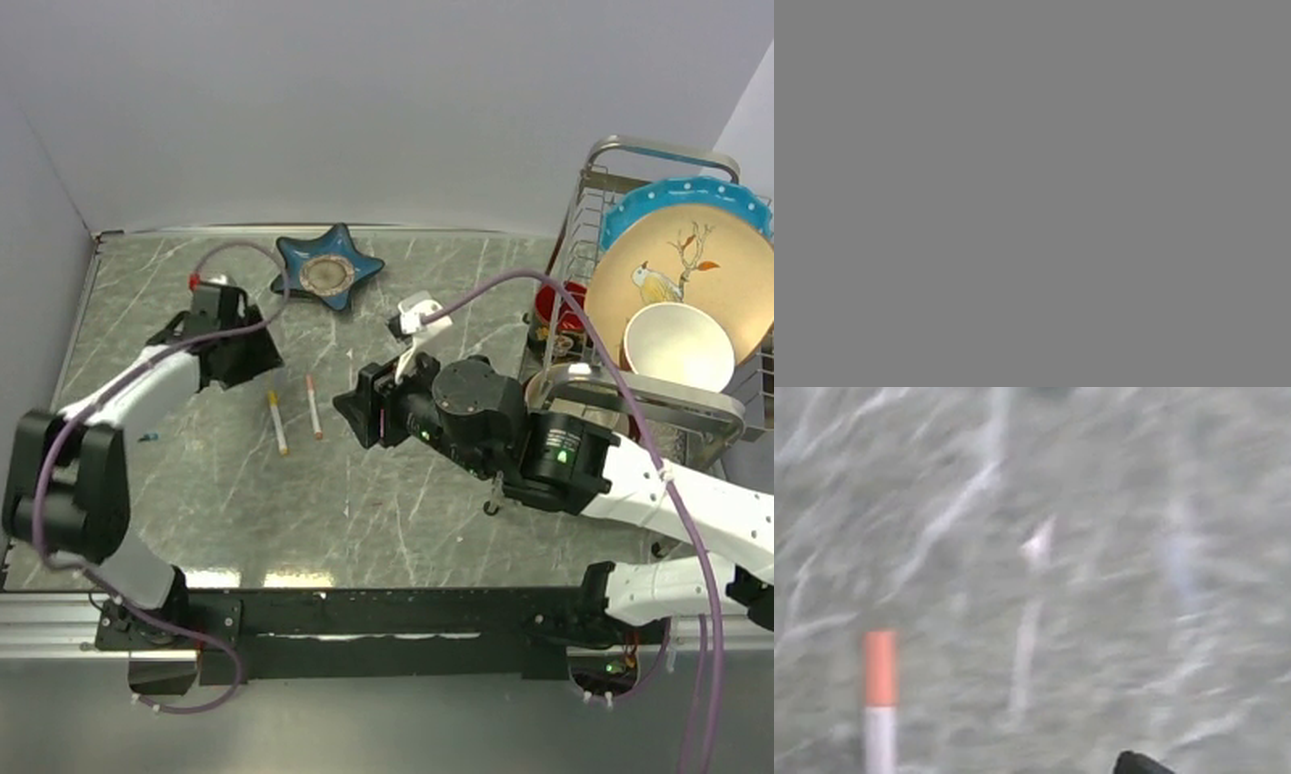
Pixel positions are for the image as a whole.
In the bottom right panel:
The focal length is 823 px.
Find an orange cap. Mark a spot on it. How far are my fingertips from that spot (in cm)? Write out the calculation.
Where the fingertips would meet: at (880, 768), depth ~ 14.9 cm
Orange cap: at (879, 668), depth ~ 32.8 cm
Forward = object depth - fingertip depth = 32.8 - 14.9 = 17.9 cm
Right of the fingertips ~ -0.8 cm
Down from the fingertips ~ -1.9 cm
Straight-line distance = sqrt(forward**2 + right**2 + down**2) = sqrt(17.9**2 + (-0.8)**2 + (-1.9)**2) = 18.0 cm
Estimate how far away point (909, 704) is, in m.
0.34
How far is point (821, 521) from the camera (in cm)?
32.2
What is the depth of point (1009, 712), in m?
0.37
